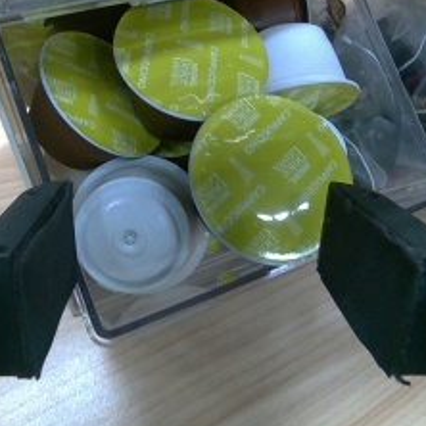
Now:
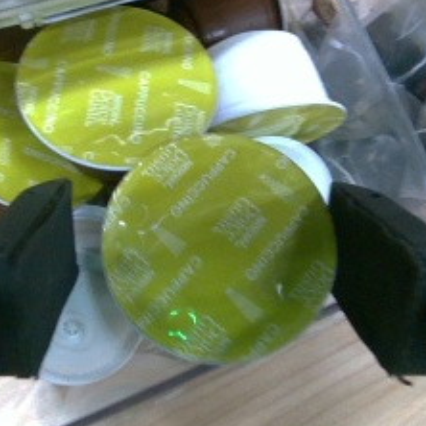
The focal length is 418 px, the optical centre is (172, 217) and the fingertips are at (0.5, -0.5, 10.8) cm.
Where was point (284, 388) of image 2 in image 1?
[293, 325]
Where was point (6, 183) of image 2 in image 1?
[97, 130]
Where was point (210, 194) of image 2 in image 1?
[272, 141]
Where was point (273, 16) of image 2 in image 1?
[300, 12]
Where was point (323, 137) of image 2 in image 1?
[335, 114]
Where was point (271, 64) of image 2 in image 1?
[304, 49]
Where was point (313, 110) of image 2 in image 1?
[337, 88]
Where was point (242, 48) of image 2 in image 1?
[281, 36]
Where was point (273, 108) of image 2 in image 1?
[307, 84]
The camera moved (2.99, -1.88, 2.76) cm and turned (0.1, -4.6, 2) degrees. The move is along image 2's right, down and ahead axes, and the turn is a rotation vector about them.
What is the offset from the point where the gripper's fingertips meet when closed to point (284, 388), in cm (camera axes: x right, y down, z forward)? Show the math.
Same point in image 1: (293, 325)
Lens distortion: small
With the camera's turn undone = (293, 325) rotated by (-0.1, 4.6, -2) degrees = (334, 324)
Parallax in y = 324 - 388 = -64 px
Pixels from centre = 324 - 217 = 107 px
Depth = (focal length * move down - pixels from centre * move ahead) / parallax = (418 * (-1.88) - 107 * 2.76) / (-64) = (-785.84 - 295.32) / (-64) = -1081.16 / (-64) = 16.9 cm
Right of the camera = (x - centre x) * depth / focal length = (284 - 172) * 16.9 / 418 = 4.5 cm
Down from the camera = (y - centre y) * depth / focal length = (388 - 217) * 16.9 / 418 = 6.9 cm
From the fingertips = (right, down, depth) - fingertips = (4.5, 6.9, 16.9) - (0.5, -0.5, 10.8) = (4.0, 7.4, 6.1) cm
Between the fingers? no
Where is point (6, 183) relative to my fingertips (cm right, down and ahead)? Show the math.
Same point in image 1: (97, 130)
Lens distortion: small
With the camera's turn undone = (97, 130) rotated by (-0.1, 4.6, -2) degrees = (128, 134)
Parallax in x = 128 - 6 = 122 px
Pixels from centre = 128 - 172 = -44 px
Depth = (focal length * move right - pixels from centre * move ahead) / parallax = (418 * 2.99 - (-44) * 2.76) / 122 = (1249.82 - (-121.44)) / 122 = 1371.26 / 122 = 11.2 cm
Right of the camera = (x - centre x) * depth / focal length = (6 - 172) * 11.2 / 418 = -4.4 cm
Down from the camera = (y - centre y) * depth / focal length = (183 - 217) * 11.2 / 418 = -0.9 cm
From the fingertips = (right, down, depth) - fingertips = (-4.4, -0.9, 11.2) - (0.5, -0.5, 10.8) = (-4.9, -0.4, 0.4) cm
Between the fingers? maybe
